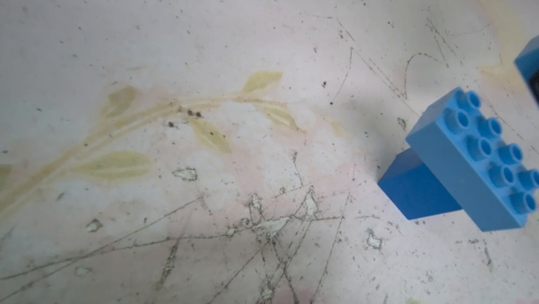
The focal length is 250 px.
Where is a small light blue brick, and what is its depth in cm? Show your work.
Location: (454, 139)
Opposite edges: (447, 190), (505, 142)
Span in the image = sqrt((505 - 447)^2 + (190 - 142)^2) = 75 px
Physical span ≈ 3.6 cm
Depth = focal length * physical span / span in the image = 250 * 3.6 / 75 = 12.0 cm
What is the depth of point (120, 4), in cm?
13.1
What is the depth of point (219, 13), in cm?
15.2
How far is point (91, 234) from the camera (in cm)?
10.2
